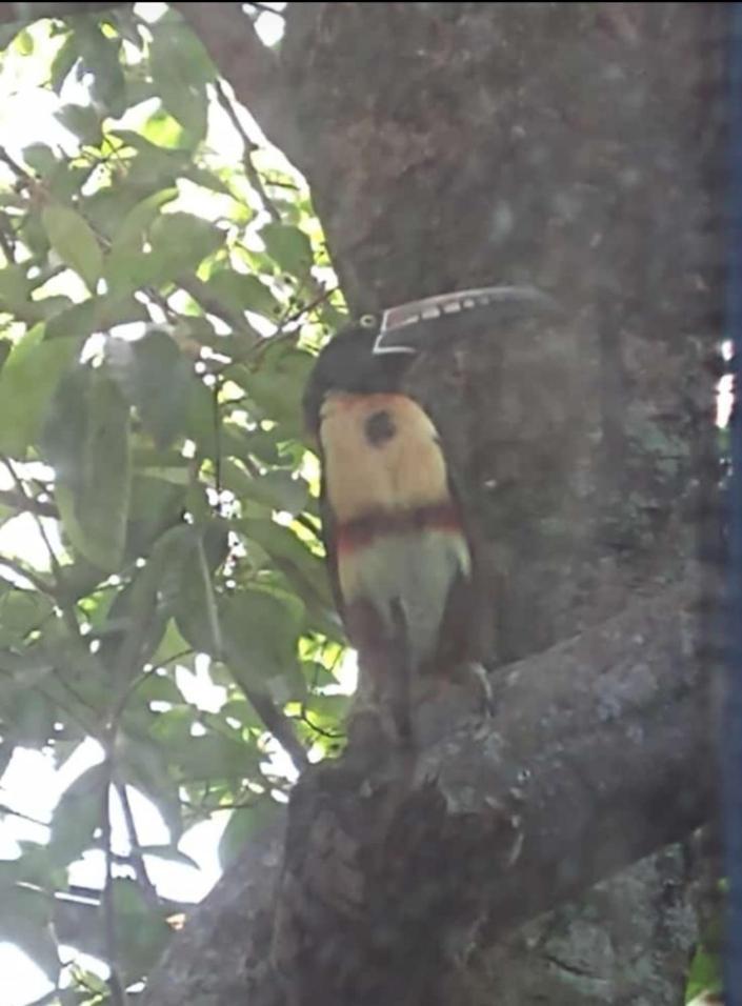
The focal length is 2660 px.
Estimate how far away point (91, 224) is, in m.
1.536
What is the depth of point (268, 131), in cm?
147.8
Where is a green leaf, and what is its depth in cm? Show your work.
Position in the image: (91, 465)
Edges: (55, 343), (101, 568)
Span in pixels = sqrt((101 - 55)**2 + (568 - 343)**2) = 230 px
Actual span ~ 12.8 cm
Distance from the camera = focal length * actual span / span in pixels = 2660 * 12.8 / 230 = 148.0 cm
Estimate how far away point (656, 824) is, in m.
1.493
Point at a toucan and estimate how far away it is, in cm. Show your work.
Position in the image: (398, 498)
Edges: (398, 741), (401, 305)
Span in pixels = sqrt((401 - 398)**2 + (741 - 305)**2) = 436 px
Actual span ~ 23.7 cm
Distance from the camera = focal length * actual span / span in pixels = 2660 * 23.7 / 436 = 144.6 cm
